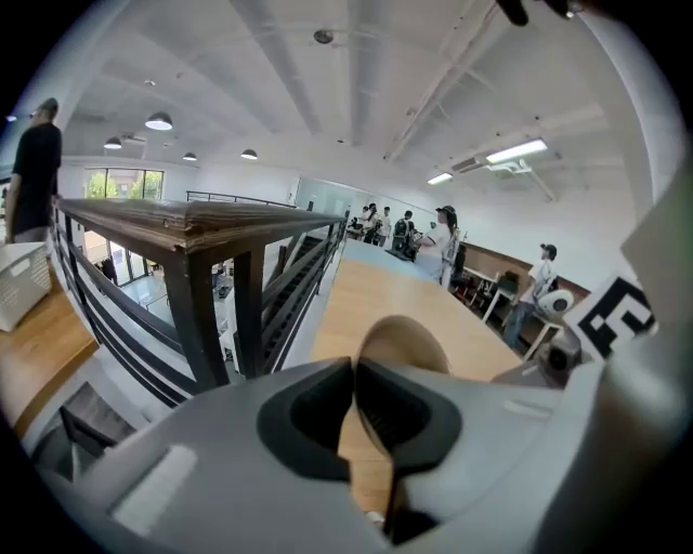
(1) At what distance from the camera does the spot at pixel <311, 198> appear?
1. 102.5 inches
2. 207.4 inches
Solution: 2
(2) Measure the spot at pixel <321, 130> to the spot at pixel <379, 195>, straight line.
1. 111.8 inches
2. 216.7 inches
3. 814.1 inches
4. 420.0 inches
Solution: 1
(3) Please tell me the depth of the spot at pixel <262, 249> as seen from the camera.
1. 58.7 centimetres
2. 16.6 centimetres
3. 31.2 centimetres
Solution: 3
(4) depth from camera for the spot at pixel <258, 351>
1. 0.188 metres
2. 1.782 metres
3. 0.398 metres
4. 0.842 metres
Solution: 3
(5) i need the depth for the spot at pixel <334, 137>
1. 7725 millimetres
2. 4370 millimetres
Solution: 2
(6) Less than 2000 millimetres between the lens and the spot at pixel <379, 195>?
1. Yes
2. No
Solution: 2
